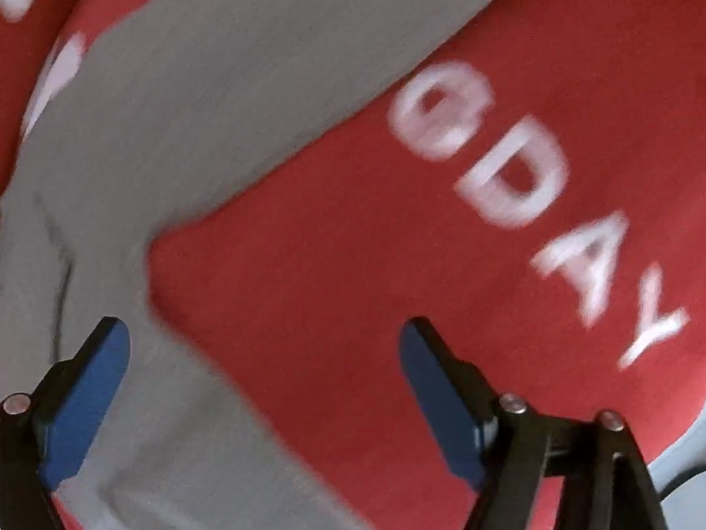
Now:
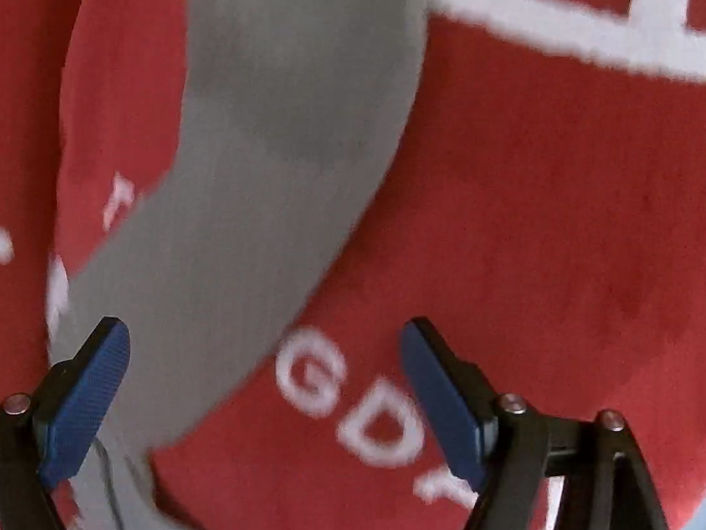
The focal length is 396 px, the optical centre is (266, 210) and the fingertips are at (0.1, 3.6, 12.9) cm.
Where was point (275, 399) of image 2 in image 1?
[384, 137]
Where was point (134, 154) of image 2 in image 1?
out of view
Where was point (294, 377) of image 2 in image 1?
[421, 109]
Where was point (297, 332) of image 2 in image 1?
[433, 67]
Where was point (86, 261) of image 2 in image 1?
[115, 26]
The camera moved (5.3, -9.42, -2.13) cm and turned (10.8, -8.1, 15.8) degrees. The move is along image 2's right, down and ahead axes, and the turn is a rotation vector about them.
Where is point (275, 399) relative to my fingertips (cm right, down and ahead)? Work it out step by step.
Match in image 1: (384, 137)
Lens distortion: too large to triangulate
Estimated depth ~ 14.8 cm
Right of the camera ~ 0.4 cm
Down from the camera ~ 7.7 cm
From the fingertips = (right, down, depth) - fingertips = (0.4, 7.7, 14.8) - (0.1, 3.6, 12.9) = (0.3, 4.1, 1.9) cm
Is that point where the fingertips would close? no
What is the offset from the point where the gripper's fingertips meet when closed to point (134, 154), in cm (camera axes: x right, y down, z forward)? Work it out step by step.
Match in image 1: out of view, so can't triangulate
Estimated depth ~ 22.0 cm
Right of the camera ~ -7.7 cm
Down from the camera ~ -3.3 cm
From the fingertips = (right, down, depth) - fingertips = (-7.7, -3.3, 22.0) - (0.1, 3.6, 12.9) = (-7.8, -6.9, 9.1) cm
Is that point where the fingertips would close? no
